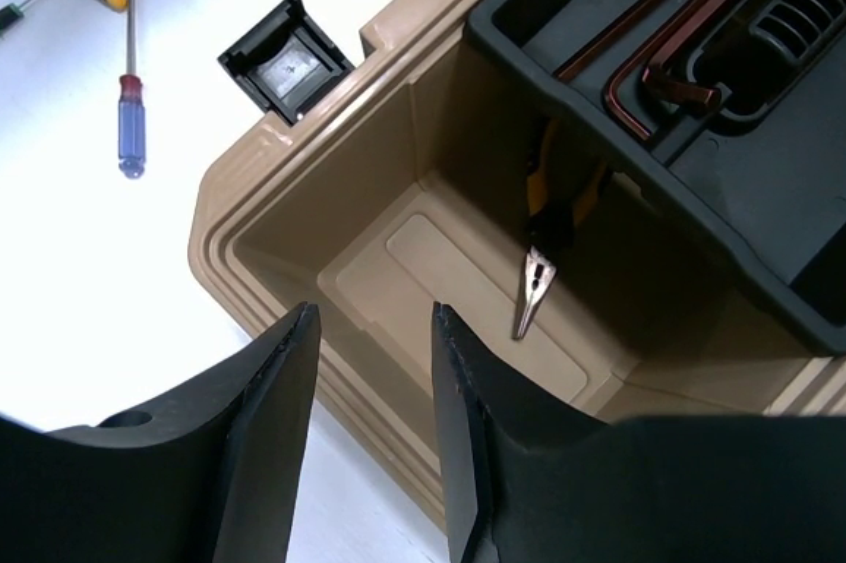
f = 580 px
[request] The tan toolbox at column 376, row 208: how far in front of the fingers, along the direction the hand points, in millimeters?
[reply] 182 millimeters
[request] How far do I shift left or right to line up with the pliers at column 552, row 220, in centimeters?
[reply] 11.0 centimeters to the right
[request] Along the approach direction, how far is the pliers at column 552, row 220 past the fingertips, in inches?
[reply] 7.2 inches
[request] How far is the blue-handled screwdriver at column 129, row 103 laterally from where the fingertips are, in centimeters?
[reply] 19.4 centimeters to the left
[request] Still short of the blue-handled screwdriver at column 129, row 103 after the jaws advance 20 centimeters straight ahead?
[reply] yes
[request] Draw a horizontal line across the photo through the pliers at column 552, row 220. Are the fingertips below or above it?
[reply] below
